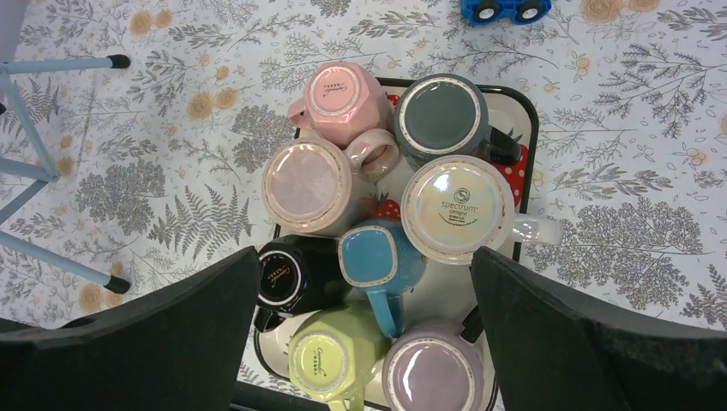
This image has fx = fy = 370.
If the robot must leave behind whichever item appears nearer the top of the photo, which of the dark mug at pixel (303, 286) or the purple mug at pixel (432, 377) does it take?
The purple mug

If this photo were flipped top-to-bottom, which side of the purple mug at pixel (432, 377) would the dark mug at pixel (303, 286) be on: left or right?
Left

